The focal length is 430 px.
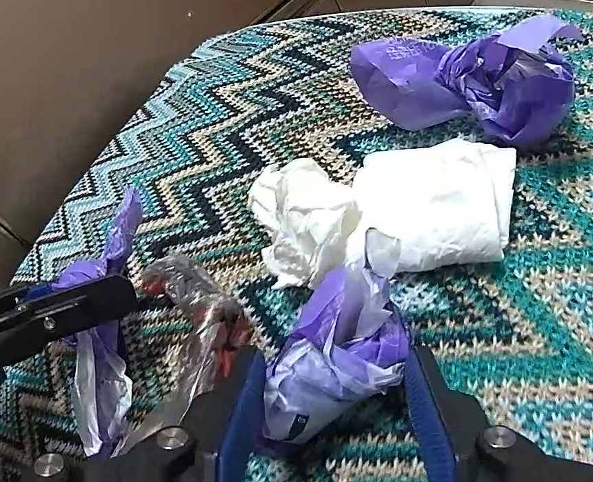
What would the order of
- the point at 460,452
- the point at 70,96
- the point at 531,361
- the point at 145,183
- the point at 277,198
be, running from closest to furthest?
1. the point at 460,452
2. the point at 531,361
3. the point at 277,198
4. the point at 145,183
5. the point at 70,96

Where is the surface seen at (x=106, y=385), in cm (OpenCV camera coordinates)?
(-8.2, 6.0, 16.1)

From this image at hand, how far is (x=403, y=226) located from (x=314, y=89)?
14.0 centimetres

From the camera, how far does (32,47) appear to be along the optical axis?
1.107ft

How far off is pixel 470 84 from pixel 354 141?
6.7cm

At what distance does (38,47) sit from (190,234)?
0.309 m

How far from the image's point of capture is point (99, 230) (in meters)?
0.280

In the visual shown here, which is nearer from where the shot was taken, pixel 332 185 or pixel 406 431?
pixel 406 431

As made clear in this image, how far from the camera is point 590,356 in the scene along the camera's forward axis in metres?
0.102

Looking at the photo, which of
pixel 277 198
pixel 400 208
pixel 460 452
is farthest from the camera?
pixel 277 198

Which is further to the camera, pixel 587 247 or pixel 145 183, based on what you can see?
pixel 145 183

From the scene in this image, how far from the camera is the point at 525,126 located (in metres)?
0.144

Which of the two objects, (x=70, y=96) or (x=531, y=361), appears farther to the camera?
(x=70, y=96)

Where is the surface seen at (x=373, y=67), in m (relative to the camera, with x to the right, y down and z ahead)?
(0.031, -0.072, 0.164)

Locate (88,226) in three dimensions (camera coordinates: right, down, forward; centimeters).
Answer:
(-15.7, -1.1, 29.4)

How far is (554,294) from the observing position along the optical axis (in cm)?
11.9

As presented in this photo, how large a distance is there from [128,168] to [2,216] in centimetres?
18.3

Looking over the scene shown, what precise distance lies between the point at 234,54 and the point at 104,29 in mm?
176

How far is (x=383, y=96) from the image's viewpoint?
0.172 m

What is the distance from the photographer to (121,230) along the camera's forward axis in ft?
0.630

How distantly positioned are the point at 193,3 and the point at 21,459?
497 millimetres

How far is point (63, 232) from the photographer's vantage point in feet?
1.029

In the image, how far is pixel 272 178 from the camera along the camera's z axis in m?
0.184
